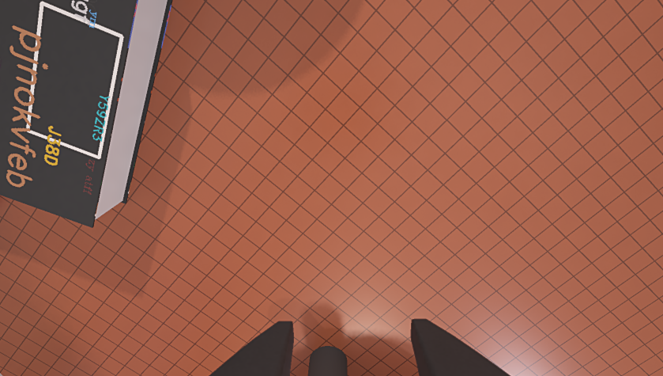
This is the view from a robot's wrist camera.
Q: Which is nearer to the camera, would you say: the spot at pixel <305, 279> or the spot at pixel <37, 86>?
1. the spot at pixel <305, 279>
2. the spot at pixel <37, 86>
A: 2
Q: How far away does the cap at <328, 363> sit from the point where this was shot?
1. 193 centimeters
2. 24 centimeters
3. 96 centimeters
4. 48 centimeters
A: 2
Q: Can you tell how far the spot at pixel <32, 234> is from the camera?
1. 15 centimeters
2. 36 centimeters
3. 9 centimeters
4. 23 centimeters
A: 4
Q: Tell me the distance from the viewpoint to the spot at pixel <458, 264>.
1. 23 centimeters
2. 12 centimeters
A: 1
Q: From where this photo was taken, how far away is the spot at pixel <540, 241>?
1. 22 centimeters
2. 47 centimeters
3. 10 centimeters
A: 1
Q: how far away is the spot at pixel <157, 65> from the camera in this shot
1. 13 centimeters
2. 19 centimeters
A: 2
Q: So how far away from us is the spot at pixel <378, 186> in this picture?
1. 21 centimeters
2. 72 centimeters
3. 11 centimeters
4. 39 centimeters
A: 1
